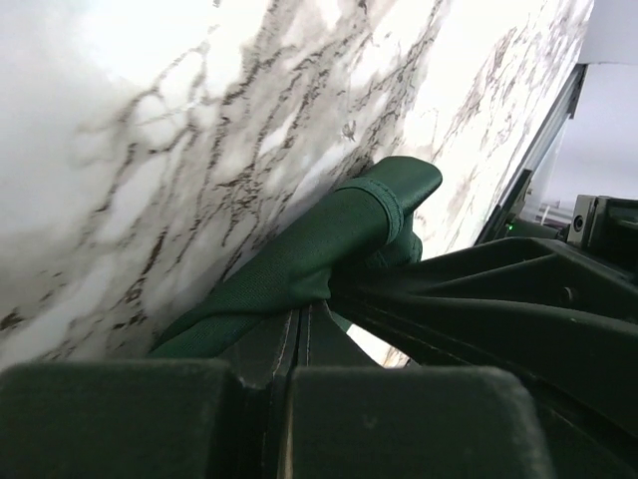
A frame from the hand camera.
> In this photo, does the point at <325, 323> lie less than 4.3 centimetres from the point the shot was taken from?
No
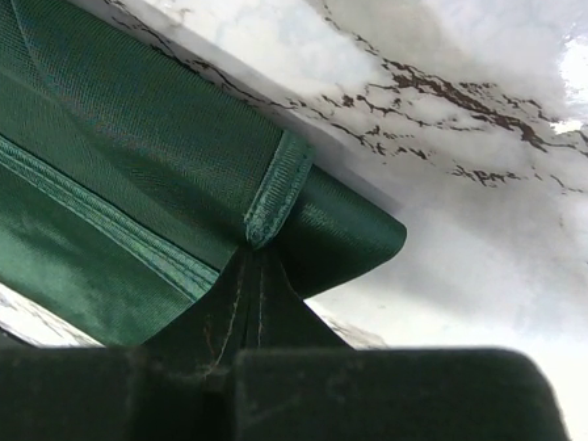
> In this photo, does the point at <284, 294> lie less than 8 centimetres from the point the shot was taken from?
No
